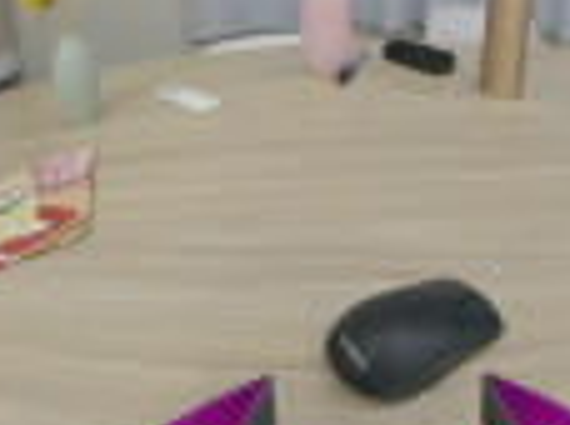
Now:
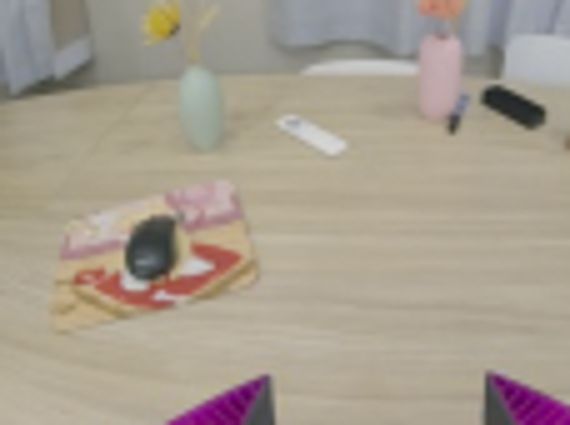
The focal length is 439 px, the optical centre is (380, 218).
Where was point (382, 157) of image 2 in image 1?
[256, 110]
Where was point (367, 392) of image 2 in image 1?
[168, 354]
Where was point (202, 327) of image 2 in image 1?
[22, 285]
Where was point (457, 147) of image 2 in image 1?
[346, 95]
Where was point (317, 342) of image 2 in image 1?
[126, 296]
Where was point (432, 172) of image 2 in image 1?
[310, 118]
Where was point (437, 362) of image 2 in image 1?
[267, 316]
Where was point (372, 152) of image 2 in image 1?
[247, 107]
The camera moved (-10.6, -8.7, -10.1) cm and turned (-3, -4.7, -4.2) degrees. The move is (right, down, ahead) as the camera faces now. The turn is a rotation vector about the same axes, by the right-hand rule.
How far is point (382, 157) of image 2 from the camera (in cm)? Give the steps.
Same point in image 1: (256, 110)
Lens distortion: too large to triangulate
Depth by eye ≈ 63.8 cm
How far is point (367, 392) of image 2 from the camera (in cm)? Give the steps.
Same point in image 1: (168, 354)
Lens distortion: too large to triangulate
Depth by eye ≈ 35.5 cm
